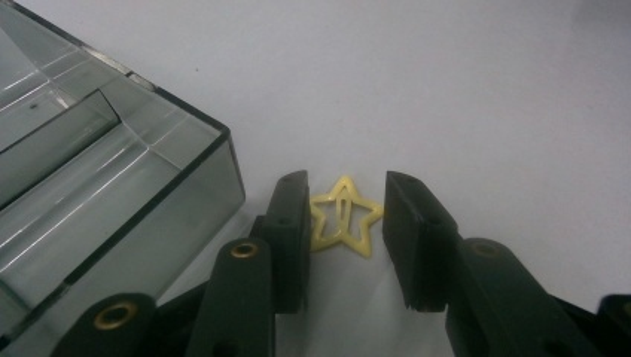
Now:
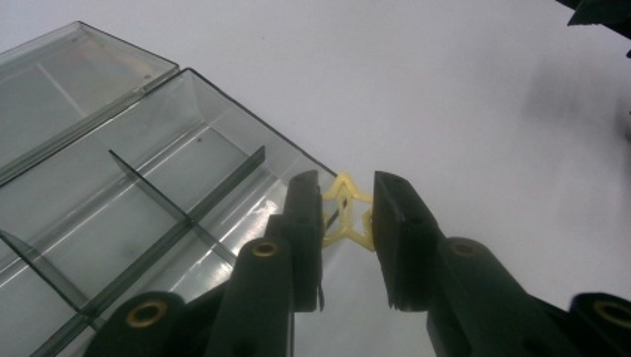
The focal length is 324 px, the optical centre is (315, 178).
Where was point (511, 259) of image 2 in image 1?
[598, 253]
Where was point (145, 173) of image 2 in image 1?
out of view
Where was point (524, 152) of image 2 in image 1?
[585, 74]
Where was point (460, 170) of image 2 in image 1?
[478, 110]
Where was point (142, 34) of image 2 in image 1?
out of view
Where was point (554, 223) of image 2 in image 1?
out of view
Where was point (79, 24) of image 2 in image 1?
out of view
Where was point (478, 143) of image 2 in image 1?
[504, 69]
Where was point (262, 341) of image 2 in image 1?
on the gripper
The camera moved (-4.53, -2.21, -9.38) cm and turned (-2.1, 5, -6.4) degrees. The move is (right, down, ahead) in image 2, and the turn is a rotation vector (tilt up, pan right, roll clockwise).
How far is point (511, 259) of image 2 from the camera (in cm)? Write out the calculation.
In image 1: (598, 253)
Lens distortion: small
Without the rotation = (598, 253) rotated by (2.1, -5, 6.4) degrees = (541, 263)
Shift in x = 541 − 511 = 30 px
Pixels from centre = 541 − 315 = 226 px
Depth = (focal length × move right − pixels from centre × move ahead) / shift = (324 × (-4.53) − 226 × (-9.38)) / 30 = (-1467.72 − (-2119.88)) / 30 = 652.16 / 30 = 21.7 cm
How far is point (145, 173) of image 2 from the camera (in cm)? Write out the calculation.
In image 1: out of view, so can't triangulate
Depth ≈ 19.6 cm
